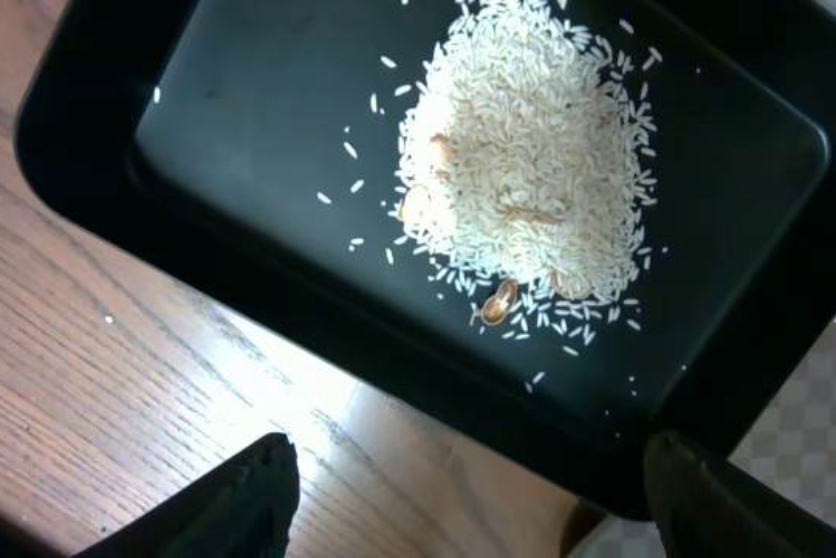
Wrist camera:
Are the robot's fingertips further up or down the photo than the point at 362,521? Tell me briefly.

In the photo, the robot's fingertips appear further up.

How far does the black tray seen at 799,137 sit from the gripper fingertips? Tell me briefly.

20.2 centimeters from the fingertips.

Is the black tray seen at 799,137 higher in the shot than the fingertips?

Yes.

